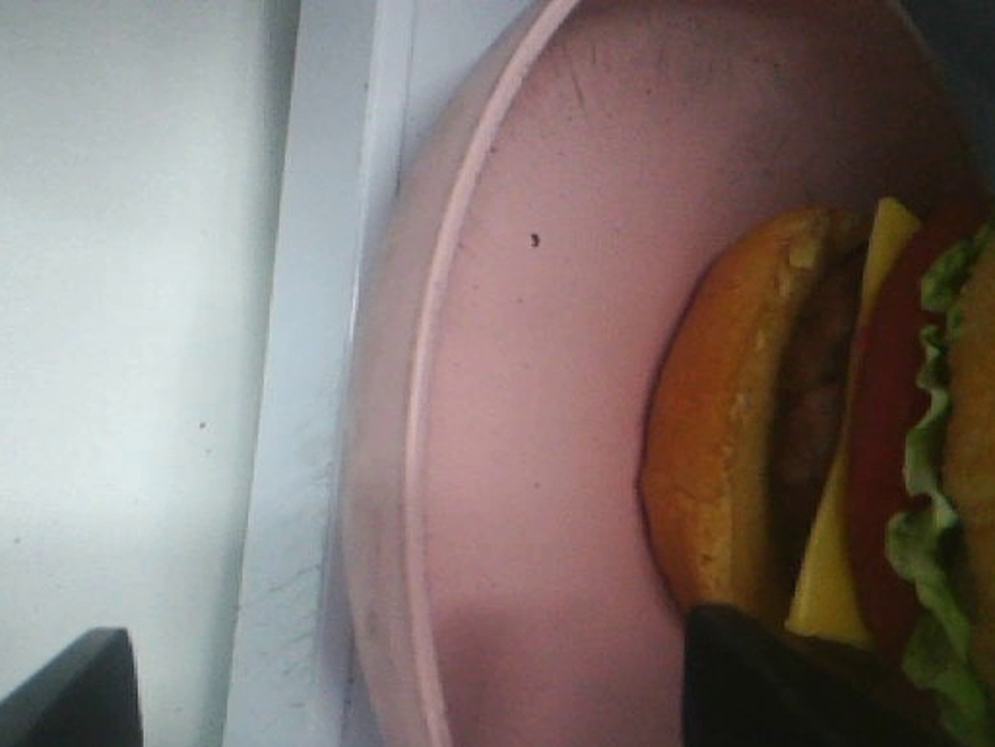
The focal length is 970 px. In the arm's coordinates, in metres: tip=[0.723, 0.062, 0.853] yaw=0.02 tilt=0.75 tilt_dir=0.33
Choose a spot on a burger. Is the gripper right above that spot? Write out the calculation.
Burger: pixel (867, 447)
Where the gripper would land: (83, 535)
Error right in the picture ≈ 0.117 m
Error up in the picture ≈ 0.018 m
Picture right, in the arm's axes = (cos(yaw), sin(yaw)) = (cos(0.02), sin(0.02)) = (1.000, 0.020)
Picture up, in the arm's axes = (-sin(yaw), cos(yaw)) = (-0.020, 1.000)
Move = error right × picture right + error up × picture up = 0.117 × (1.000, 0.020) + 0.018 × (-0.020, 1.000) = (0.117, 0.020) m
New position = tip + move = (0.723, 0.062) + (0.117, 0.020) = (0.840, 0.082) m
Length of the move = √(0.117² + 0.020²) = 0.119 m
Lined up (within 0.02 m)? 0.119 ≥ 0.02, so no
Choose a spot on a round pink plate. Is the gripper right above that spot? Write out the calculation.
Round pink plate: pixel (536, 390)
Where the gripper would land: (83, 535)
Error right in the picture ≈ 0.075 m
Error up in the picture ≈ 0.028 m
Picture right, in the arm's axes = (cos(yaw), sin(yaw)) = (cos(0.02), sin(0.02)) = (1.000, 0.020)
Picture up, in the arm's axes = (-sin(yaw), cos(yaw)) = (-0.020, 1.000)
Move = error right × picture right + error up × picture up = 0.075 × (1.000, 0.020) + 0.028 × (-0.020, 1.000) = (0.074, 0.030) m
New position = tip + move = (0.723, 0.062) + (0.074, 0.030) = (0.797, 0.092) m
Length of the move = √(0.074² + 0.030²) = 0.080 m
Lined up (within 0.02 m)? 0.080 ≥ 0.02, so no
